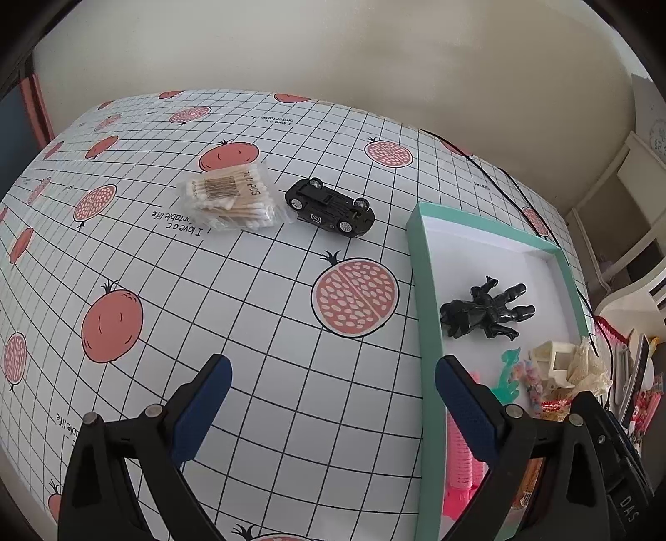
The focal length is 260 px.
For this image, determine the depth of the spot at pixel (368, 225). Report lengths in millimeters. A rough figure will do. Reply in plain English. Its depth is about 196 mm.
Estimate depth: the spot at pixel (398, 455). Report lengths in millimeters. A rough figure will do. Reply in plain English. The spot at pixel (398, 455) sits about 140 mm away.
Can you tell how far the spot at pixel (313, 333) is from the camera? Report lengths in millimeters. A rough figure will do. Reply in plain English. Approximately 172 mm.
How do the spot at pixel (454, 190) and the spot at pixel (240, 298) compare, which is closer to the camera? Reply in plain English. Should be the spot at pixel (240, 298).
